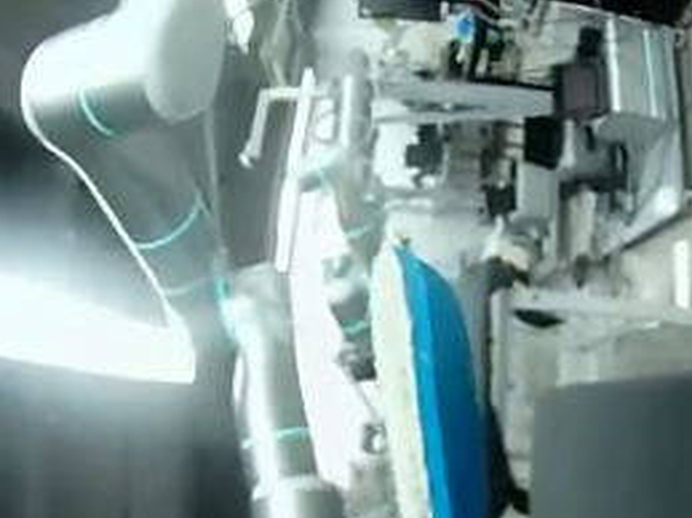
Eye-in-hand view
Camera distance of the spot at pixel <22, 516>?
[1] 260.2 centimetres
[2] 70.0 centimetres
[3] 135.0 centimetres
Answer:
1
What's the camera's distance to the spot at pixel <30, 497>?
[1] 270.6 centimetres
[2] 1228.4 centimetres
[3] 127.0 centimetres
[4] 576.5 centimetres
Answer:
1
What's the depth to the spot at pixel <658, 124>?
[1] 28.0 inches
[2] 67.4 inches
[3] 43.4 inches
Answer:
2
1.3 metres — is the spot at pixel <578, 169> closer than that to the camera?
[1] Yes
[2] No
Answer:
2
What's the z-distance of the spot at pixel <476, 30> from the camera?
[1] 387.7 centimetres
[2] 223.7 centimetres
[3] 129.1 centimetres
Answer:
2
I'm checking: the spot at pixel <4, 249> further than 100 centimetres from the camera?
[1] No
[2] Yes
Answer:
2
